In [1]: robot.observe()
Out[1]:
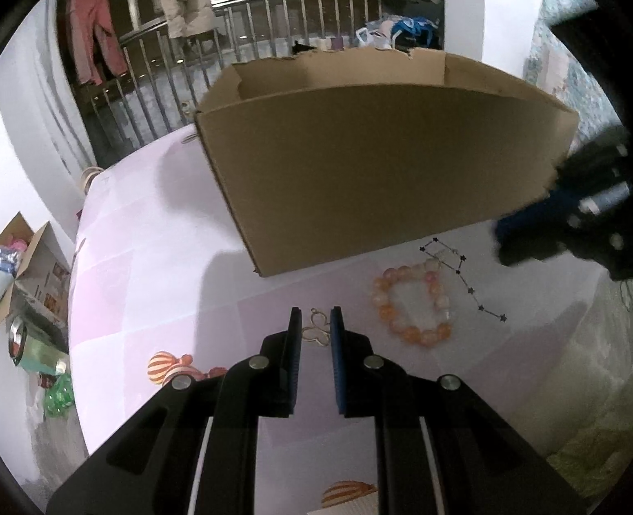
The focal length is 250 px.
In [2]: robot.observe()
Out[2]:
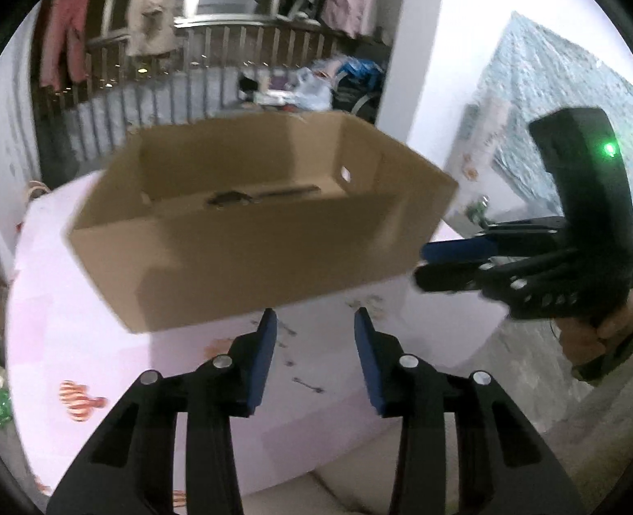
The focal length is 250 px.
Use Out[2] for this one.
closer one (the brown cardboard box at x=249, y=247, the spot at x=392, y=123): the brown cardboard box at x=249, y=247
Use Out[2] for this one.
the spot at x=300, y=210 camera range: 14.0 centimetres
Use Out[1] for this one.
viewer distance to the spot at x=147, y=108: 147.2 centimetres
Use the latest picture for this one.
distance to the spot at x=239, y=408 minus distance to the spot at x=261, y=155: -25.4 centimetres
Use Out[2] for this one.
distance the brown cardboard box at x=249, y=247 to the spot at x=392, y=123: 138.8 centimetres
